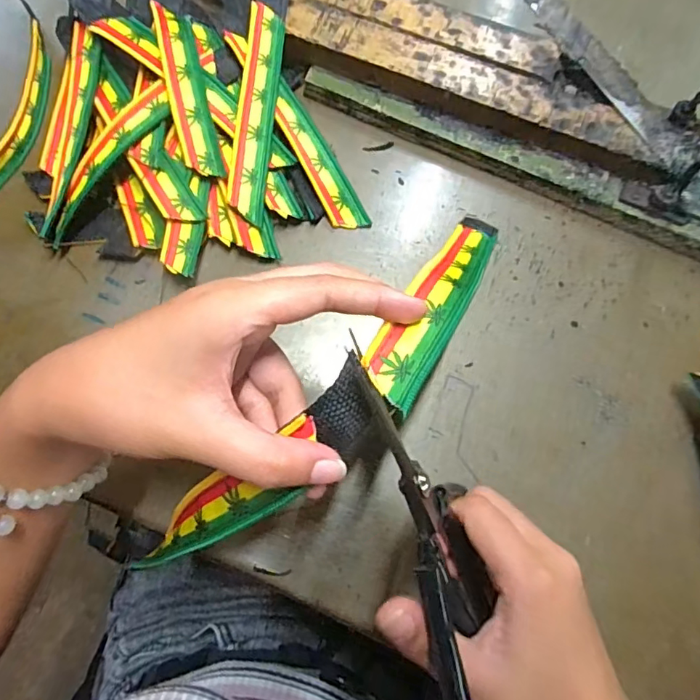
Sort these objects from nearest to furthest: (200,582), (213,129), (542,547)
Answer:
(542,547) → (213,129) → (200,582)

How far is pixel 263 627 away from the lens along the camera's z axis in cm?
42.7

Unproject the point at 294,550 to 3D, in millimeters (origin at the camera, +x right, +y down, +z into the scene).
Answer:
(-35, 123, 324)

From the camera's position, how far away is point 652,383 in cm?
36.8

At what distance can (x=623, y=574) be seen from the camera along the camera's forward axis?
0.340 metres

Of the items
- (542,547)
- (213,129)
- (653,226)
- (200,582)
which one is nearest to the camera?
(542,547)

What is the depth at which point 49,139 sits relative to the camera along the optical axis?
372 mm

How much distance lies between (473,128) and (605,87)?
0.098 meters

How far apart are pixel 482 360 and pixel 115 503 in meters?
0.259

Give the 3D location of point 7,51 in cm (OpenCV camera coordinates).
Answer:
(-28.7, -25.1, 40.1)

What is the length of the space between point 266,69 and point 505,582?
1.183 feet

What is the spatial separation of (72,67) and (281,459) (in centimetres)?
37.1

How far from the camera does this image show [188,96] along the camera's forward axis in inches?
13.40

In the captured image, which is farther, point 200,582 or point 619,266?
point 200,582

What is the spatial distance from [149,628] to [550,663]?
0.347 metres

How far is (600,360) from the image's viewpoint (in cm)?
37.1

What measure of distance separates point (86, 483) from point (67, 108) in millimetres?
297

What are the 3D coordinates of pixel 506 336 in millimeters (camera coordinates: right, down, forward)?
(111, -11, 371)

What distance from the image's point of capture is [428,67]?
376 mm

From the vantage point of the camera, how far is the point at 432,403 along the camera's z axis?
35.5 cm

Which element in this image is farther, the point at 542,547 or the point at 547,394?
the point at 547,394

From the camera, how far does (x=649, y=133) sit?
1.219ft

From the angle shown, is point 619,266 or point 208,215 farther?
point 619,266
